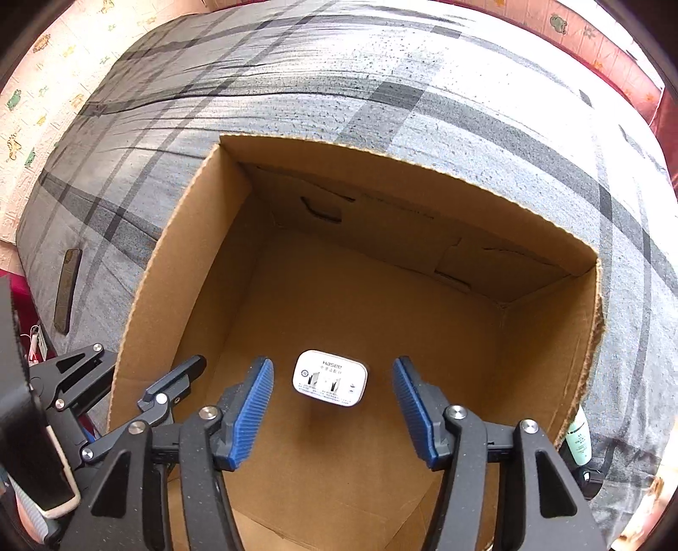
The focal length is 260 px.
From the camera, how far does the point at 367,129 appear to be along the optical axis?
9.38 inches

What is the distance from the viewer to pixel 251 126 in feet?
0.894

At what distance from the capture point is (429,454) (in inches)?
2.48

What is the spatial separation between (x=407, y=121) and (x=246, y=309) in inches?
10.04

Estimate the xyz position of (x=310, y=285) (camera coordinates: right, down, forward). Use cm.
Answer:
(-1.9, -0.7, 21.0)

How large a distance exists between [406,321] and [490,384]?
8.2 centimetres

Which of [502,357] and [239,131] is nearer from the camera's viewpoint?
[502,357]

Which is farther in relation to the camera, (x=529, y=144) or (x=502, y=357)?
(x=529, y=144)

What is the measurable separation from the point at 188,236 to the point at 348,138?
197 mm

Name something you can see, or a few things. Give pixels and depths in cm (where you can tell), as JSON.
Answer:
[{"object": "white rectangular power adapter", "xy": [329, 379], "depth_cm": 14.5}, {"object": "bed", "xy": [466, 106], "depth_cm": 22.9}, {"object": "flat dark phone-like slab", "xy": [68, 290]}, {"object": "open brown cardboard box", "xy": [423, 296], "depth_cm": 19.4}, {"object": "pale green bottle", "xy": [579, 441]}]

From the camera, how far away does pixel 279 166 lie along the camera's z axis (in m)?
0.133

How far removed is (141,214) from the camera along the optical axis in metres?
0.272

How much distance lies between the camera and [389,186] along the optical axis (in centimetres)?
11.5

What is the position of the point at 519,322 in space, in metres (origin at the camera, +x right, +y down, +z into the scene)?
(0.128, 0.020, 0.146)

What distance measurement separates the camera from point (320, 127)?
25.0 centimetres

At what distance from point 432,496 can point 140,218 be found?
1.447 ft

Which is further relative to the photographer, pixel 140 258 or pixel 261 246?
pixel 140 258

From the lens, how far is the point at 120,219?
0.908 feet
